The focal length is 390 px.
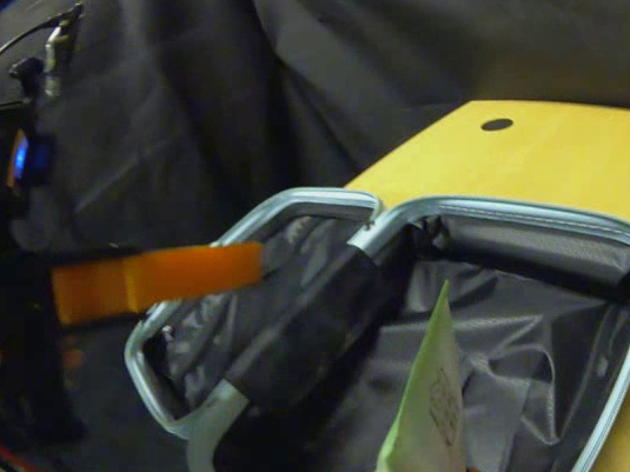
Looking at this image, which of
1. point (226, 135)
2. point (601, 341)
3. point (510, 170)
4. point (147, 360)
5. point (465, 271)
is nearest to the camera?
point (601, 341)

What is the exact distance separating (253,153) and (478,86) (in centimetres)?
52.6

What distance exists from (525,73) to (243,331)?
66.8cm

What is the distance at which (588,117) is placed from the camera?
0.503 metres

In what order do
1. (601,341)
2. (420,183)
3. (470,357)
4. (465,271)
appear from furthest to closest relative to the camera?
(420,183) > (465,271) > (470,357) > (601,341)

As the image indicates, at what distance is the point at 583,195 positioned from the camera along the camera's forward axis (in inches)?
14.46

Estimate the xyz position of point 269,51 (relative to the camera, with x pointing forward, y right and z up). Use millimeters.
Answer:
(868, -153, 542)

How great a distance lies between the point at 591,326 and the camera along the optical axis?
201 mm

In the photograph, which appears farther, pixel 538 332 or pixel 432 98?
pixel 432 98

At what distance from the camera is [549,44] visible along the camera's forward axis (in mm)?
485

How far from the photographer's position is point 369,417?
10.36 inches

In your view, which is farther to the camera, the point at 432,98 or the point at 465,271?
the point at 432,98

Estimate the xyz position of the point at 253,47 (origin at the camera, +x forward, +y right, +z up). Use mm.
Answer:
(838, -189, 539)

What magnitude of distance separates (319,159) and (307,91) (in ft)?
0.725

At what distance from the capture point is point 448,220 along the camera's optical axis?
0.290 meters

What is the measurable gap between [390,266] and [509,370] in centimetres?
14.0

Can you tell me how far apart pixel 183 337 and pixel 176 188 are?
0.579m

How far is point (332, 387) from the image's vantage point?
0.944 ft

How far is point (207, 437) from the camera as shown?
252mm

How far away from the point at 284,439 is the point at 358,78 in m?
0.851

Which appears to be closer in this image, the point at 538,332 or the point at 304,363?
the point at 538,332

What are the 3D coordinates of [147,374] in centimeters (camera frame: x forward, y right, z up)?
(37.3, -19.9, -15.8)

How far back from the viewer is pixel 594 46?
16.74 inches
